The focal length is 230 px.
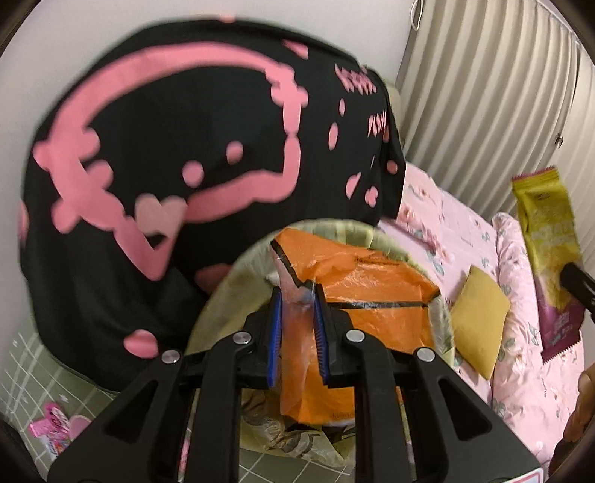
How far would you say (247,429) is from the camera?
11.4 centimetres

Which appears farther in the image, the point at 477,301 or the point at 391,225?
the point at 391,225

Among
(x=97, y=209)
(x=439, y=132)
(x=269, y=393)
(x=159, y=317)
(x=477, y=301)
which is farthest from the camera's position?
(x=439, y=132)

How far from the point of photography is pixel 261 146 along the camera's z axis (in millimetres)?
225

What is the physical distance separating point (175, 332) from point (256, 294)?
0.402 feet

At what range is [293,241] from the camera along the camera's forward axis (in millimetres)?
144

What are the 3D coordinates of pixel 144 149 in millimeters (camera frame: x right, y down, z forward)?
(-133, -80, 158)

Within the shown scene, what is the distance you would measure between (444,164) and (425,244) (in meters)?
1.110

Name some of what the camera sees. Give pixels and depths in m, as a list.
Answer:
- trash bin (222, 295): 0.161 m

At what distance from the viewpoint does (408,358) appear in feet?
0.226

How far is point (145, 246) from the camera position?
187 mm

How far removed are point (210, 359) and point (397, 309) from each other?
128mm

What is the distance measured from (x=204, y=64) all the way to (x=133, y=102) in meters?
0.079

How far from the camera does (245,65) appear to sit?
19.6 cm

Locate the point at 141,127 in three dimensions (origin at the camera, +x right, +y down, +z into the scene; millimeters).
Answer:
(-135, -99, 149)

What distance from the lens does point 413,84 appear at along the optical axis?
1275 mm

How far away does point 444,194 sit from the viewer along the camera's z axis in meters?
1.279
